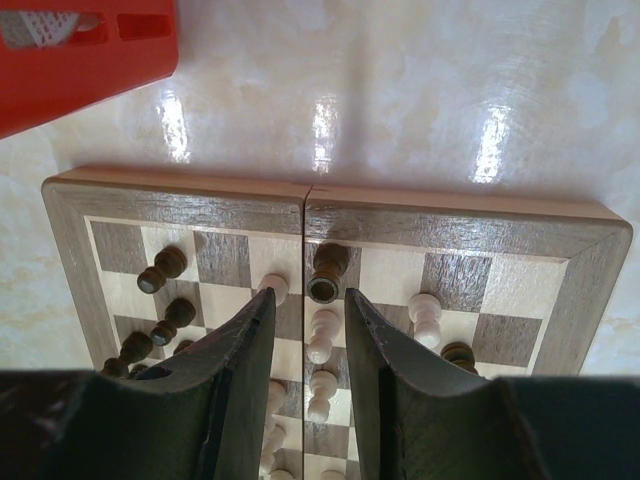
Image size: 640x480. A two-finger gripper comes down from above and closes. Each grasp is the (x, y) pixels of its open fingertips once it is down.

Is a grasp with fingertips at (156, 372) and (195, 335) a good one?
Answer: No

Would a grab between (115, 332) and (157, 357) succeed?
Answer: Yes

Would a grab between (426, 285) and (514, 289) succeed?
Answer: No

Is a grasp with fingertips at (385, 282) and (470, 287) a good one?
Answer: No

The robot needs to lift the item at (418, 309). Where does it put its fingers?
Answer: [[386, 303], [469, 312]]

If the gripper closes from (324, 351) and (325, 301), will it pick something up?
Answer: Yes

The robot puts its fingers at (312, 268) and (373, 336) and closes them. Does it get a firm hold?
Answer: No

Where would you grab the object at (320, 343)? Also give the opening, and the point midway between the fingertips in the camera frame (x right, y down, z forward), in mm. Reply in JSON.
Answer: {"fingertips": [[292, 298], [352, 361]], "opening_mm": 48, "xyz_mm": [2, 46, 204]}

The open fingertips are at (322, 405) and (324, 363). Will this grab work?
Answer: Yes

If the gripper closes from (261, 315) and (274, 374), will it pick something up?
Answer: No

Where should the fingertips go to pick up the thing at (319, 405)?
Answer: [[305, 347], [339, 419]]

